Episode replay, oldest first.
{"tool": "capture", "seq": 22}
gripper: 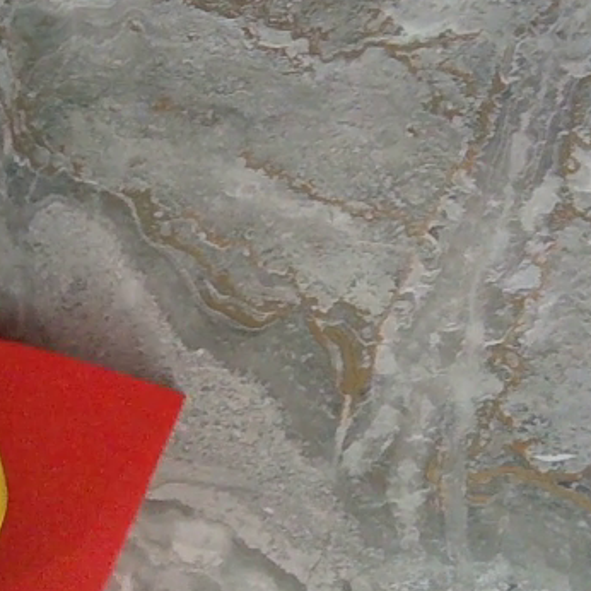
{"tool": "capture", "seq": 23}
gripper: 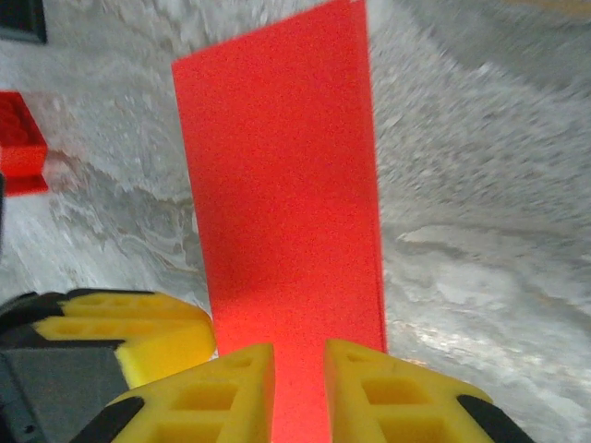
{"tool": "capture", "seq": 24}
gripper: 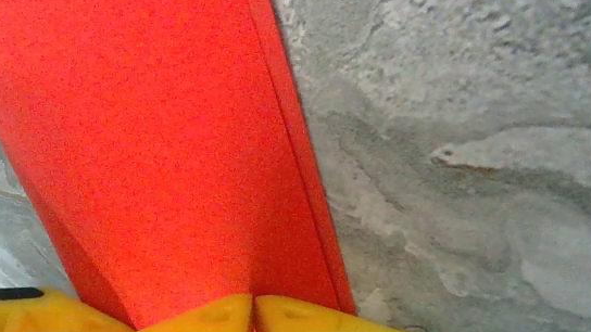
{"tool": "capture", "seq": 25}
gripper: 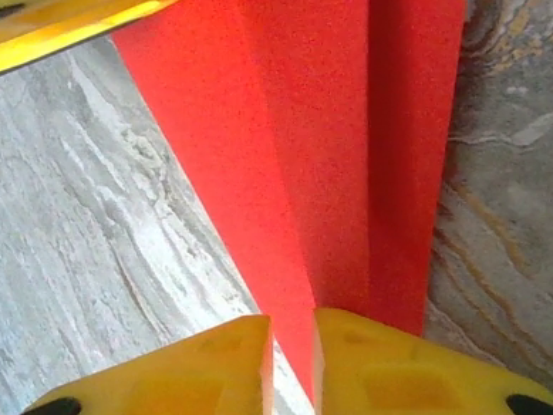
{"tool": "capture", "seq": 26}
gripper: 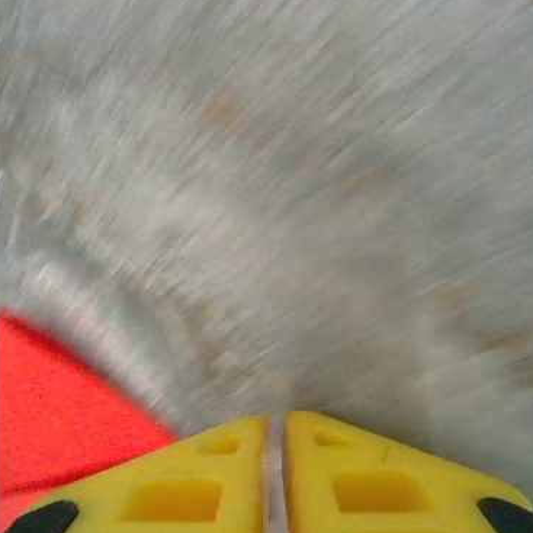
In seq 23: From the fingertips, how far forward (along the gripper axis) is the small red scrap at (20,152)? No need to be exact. 9 in more.
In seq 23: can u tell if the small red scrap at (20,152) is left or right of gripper My answer: left.
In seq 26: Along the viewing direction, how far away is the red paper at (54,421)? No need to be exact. It's roughly 5 in from the lens.
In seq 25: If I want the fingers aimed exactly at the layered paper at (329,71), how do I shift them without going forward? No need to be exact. Slide 0 in right and 2 in up.
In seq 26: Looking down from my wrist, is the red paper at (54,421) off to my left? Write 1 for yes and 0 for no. 1
